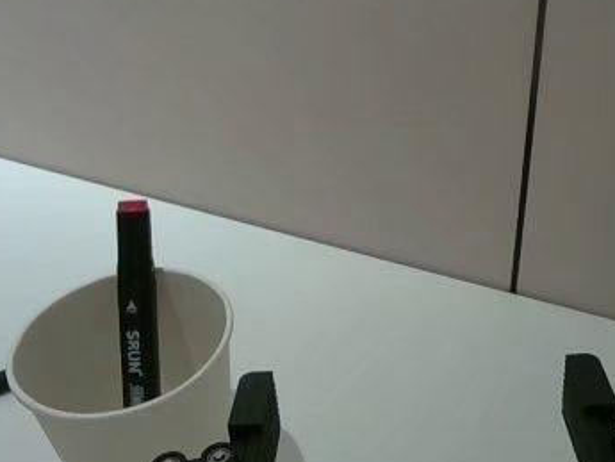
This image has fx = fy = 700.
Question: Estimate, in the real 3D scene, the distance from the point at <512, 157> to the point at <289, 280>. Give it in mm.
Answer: 183 mm.

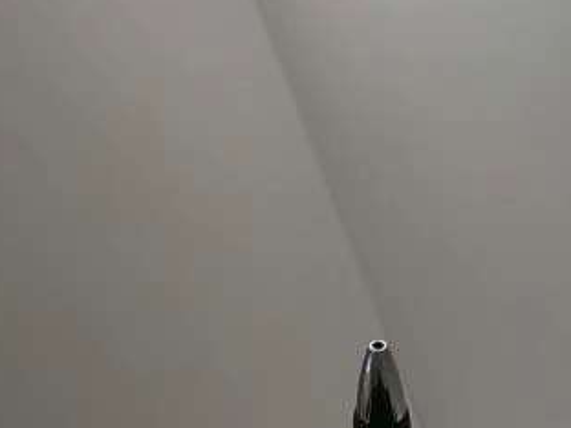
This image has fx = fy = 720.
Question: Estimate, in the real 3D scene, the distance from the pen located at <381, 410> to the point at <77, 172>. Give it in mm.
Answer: 739 mm.

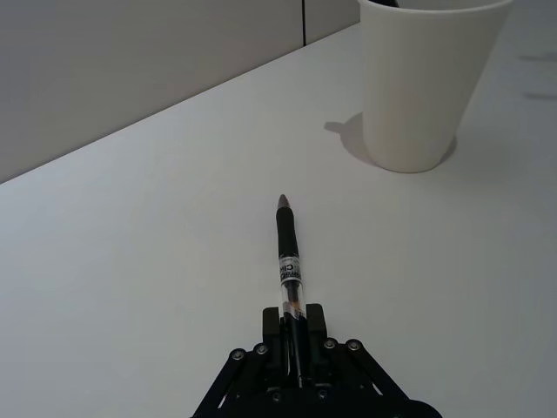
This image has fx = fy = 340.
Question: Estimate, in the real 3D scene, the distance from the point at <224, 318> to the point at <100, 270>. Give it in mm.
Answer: 88 mm.

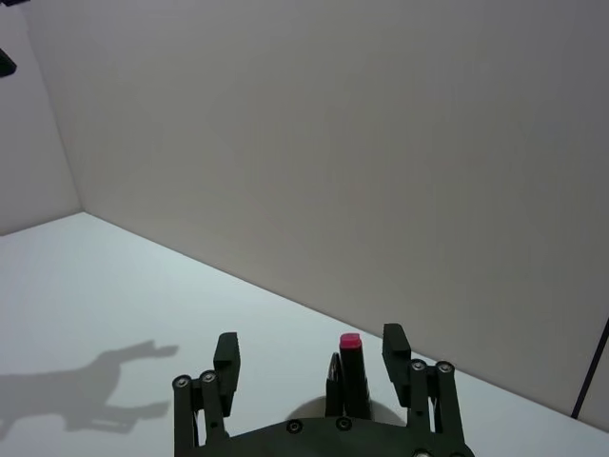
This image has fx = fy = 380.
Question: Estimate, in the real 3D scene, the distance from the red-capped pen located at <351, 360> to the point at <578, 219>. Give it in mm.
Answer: 203 mm.

